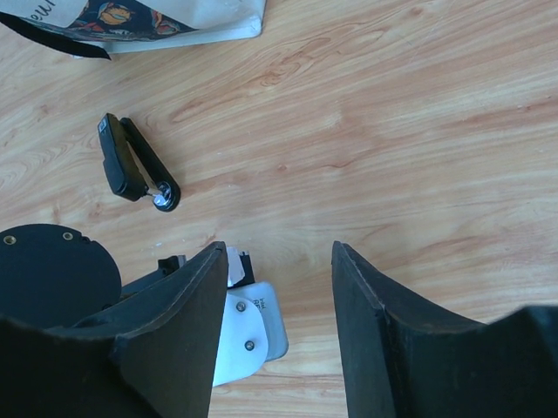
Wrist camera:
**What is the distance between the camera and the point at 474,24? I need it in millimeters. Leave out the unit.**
300

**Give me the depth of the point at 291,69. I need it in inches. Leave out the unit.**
15

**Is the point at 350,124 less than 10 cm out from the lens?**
no

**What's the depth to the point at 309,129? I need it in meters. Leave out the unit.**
0.36

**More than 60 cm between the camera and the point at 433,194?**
no

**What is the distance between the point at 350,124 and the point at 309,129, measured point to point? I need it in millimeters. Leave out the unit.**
41

